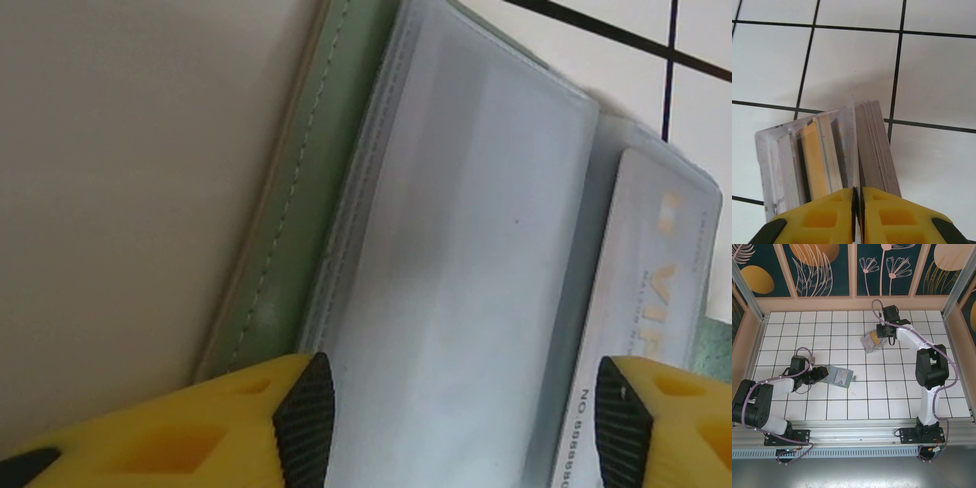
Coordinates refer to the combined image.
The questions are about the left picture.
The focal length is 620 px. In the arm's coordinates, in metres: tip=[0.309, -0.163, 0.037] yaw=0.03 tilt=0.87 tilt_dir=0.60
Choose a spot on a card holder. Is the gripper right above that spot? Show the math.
Card holder: pixel (294, 170)
Where the gripper would land: (384, 352)
Offset right in the image: about -0.014 m
Offset up in the image: about 0.032 m
Image right, in the arm's axes = (cos(yaw), sin(yaw)) = (cos(0.03), sin(0.03)) = (1.000, 0.030)
Image up, in the arm's axes = (-sin(yaw), cos(yaw)) = (-0.030, 1.000)
Move = offset right * image right + offset up * image up = -0.014 * (1.000, 0.030) + 0.032 * (-0.030, 1.000) = (-0.015, 0.032) m
Target = tip + move = (0.309, -0.163) + (-0.015, 0.032) = (0.294, -0.131) m
Length of the move = sqrt((-0.015)^2 + 0.032^2) = 0.035 m
Lined up (within 0.02 m)? 0.035 >= 0.02, so no
